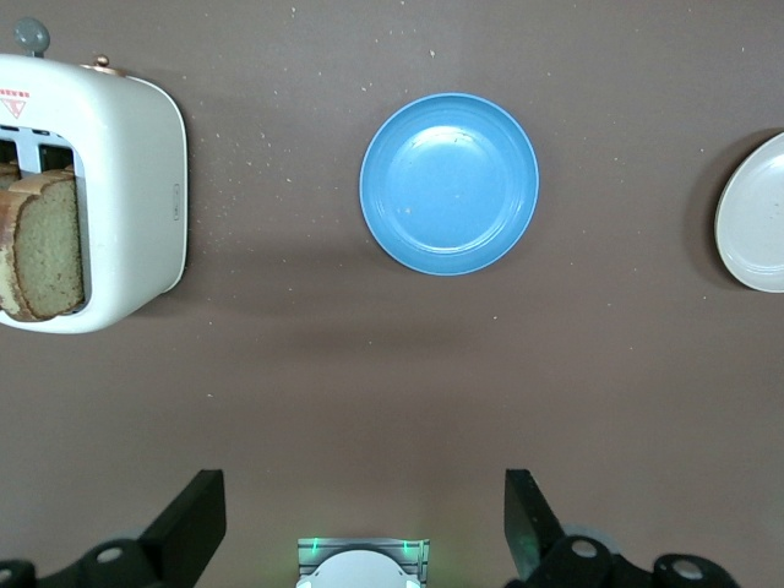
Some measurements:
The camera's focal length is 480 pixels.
**Question:** Reading the image from its top edge downward, does the slice located at 42,287 come after the white toaster located at 107,121?
**Answer:** Yes

**Question:** If the white toaster located at 107,121 were slid straight up to the top edge of the photo, would it still be in the left half?
**Answer:** Yes

